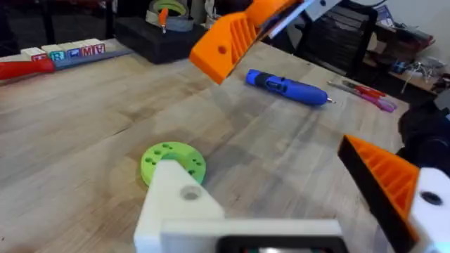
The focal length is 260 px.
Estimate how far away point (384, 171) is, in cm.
13.0
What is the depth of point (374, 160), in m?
0.139
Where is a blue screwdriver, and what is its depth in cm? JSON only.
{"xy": [299, 91], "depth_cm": 61.4}
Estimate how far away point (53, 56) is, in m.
0.507
